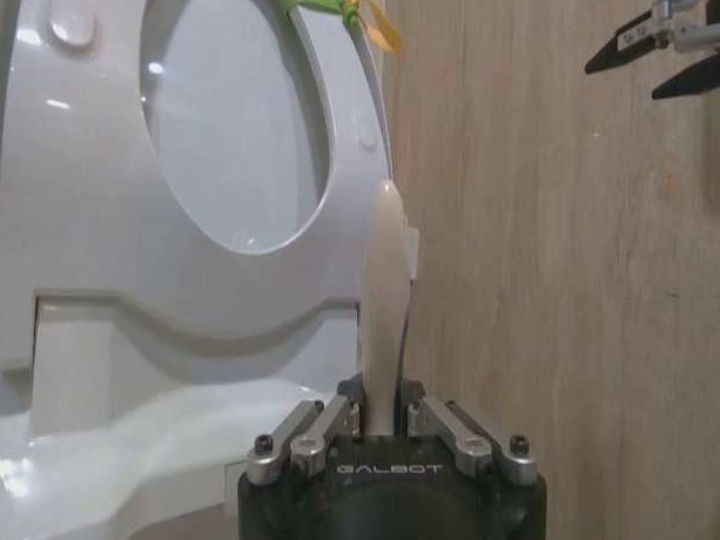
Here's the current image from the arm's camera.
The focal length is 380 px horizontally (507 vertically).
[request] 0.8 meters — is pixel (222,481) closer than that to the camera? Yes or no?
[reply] yes
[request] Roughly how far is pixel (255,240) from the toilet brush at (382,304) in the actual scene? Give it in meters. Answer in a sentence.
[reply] The straight-line distance between pixel (255,240) and the toilet brush at (382,304) is 0.327 meters.
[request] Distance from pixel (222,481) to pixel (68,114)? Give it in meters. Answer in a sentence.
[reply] The direct distance between pixel (68,114) and pixel (222,481) works out to 0.267 meters.
